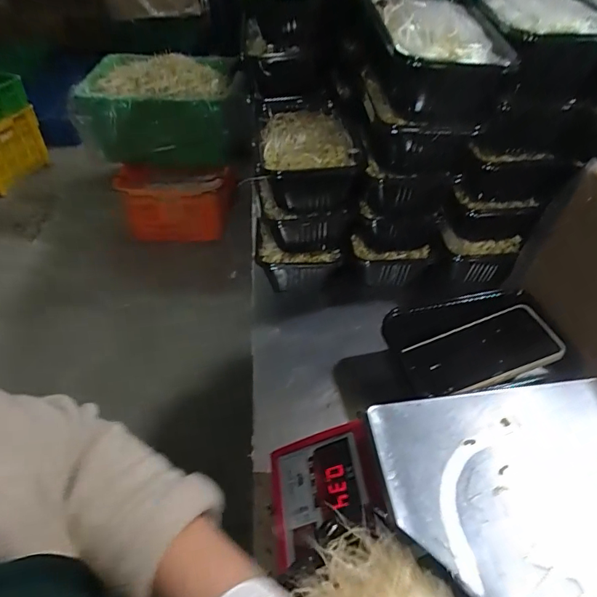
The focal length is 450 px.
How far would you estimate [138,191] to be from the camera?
1.735m

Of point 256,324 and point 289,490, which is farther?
point 256,324

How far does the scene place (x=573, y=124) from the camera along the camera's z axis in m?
0.481

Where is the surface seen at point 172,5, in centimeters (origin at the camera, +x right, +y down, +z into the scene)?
(-61.0, -142.2, 217.5)

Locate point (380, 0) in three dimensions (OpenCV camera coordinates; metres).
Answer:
(0.086, -0.310, 0.467)

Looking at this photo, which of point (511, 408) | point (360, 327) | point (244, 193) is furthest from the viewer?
point (244, 193)

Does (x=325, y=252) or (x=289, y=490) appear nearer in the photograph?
(x=289, y=490)

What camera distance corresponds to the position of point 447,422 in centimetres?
36.7

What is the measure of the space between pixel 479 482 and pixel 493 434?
44 millimetres

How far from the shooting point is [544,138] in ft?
1.623

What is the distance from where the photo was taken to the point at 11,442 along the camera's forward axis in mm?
233

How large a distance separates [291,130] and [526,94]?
0.253 metres

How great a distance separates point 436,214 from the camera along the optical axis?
549 mm

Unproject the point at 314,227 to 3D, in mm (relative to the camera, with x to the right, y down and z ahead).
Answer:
(20, -86, 544)

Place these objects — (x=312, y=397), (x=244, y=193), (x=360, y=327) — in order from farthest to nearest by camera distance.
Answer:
(x=244, y=193) > (x=360, y=327) > (x=312, y=397)

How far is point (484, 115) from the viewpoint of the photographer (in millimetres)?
445

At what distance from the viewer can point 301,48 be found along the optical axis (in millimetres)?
583

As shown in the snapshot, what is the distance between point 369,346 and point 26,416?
37.5 centimetres

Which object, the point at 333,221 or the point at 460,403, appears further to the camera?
the point at 333,221

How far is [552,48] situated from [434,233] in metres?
0.225

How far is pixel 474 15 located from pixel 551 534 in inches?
18.77

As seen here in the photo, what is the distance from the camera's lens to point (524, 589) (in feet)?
0.949

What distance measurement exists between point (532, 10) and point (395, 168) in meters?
0.191
